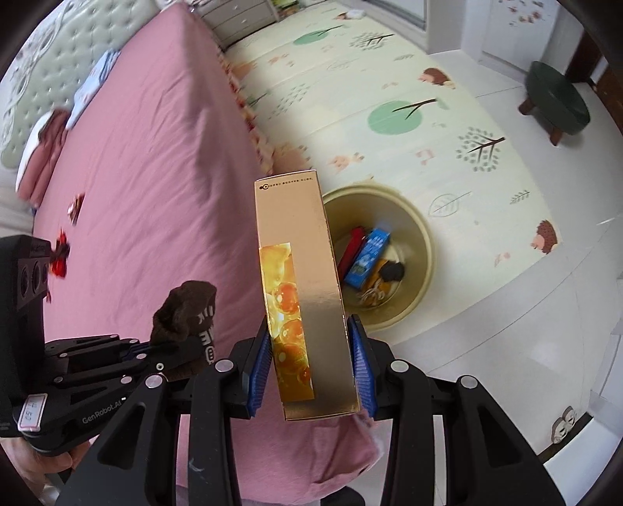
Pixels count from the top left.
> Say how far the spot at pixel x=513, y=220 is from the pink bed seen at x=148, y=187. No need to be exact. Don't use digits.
Nine hundred twenty-two millimetres.
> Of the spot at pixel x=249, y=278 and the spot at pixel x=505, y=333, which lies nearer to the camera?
The spot at pixel x=249, y=278.
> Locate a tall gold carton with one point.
x=300, y=280
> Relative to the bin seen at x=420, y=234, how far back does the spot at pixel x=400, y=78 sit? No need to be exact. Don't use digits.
Two hundred seventy-three millimetres.
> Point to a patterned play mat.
x=389, y=78
